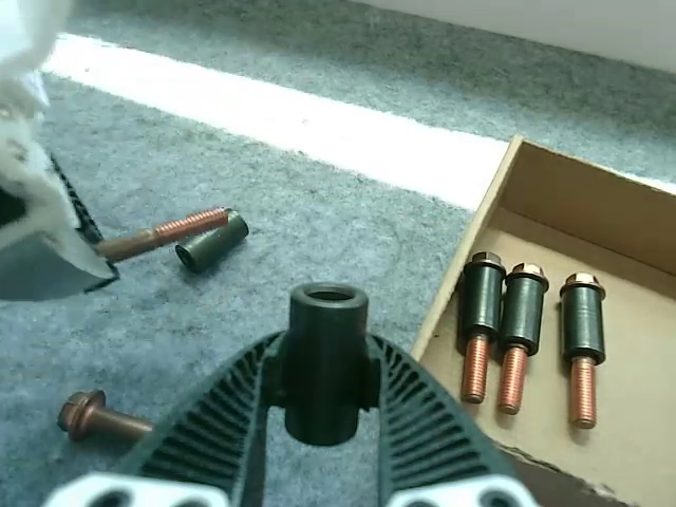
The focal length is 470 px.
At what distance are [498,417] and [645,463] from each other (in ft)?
0.209

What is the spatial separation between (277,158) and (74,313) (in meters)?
0.140

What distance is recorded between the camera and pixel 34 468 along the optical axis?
0.182 m

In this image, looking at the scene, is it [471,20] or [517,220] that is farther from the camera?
[471,20]

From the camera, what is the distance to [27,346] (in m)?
0.210

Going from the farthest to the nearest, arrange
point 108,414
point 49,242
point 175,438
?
point 108,414 > point 49,242 > point 175,438

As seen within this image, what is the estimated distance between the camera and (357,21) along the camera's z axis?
40.3 centimetres

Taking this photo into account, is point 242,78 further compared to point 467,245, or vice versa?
point 242,78

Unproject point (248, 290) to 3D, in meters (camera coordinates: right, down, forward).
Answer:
(-0.050, 0.018, 0.236)

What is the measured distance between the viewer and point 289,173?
0.288 m

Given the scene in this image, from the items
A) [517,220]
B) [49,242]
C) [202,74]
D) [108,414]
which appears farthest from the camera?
[202,74]

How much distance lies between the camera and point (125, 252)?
0.590 ft

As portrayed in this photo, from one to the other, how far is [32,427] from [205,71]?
25.4 centimetres

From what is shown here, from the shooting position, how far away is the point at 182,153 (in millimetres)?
291

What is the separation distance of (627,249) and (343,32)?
0.271m

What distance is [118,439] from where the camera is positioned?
0.616 ft

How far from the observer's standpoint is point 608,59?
39.9cm

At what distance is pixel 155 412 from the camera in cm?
19.8

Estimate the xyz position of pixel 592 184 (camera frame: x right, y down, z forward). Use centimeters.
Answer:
(12.5, -3.6, 24.7)

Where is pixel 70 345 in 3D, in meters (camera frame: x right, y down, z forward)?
(-0.124, 0.041, 0.212)

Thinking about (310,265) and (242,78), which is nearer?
(310,265)

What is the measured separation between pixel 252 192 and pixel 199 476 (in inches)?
8.39

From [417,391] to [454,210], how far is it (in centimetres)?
19.1
